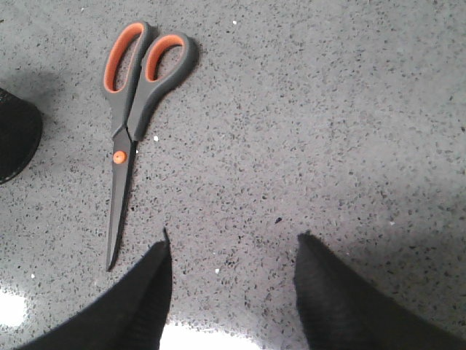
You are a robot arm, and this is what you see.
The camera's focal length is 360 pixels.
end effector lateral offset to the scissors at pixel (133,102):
Left 3.0in.
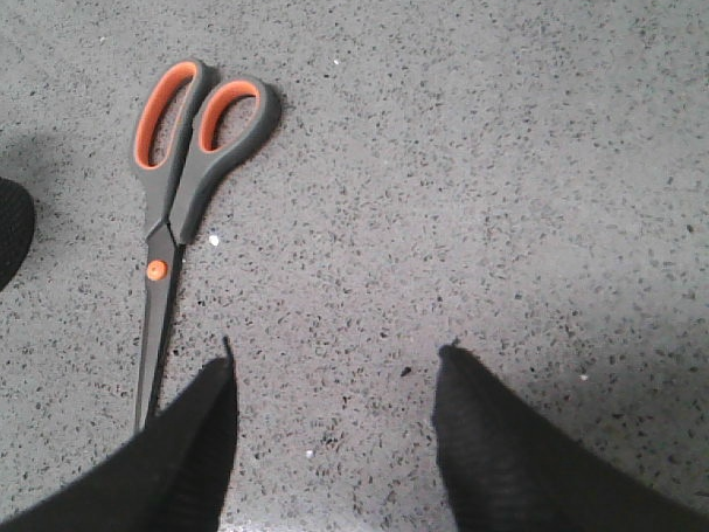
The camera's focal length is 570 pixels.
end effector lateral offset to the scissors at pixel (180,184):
Left 3.0in.
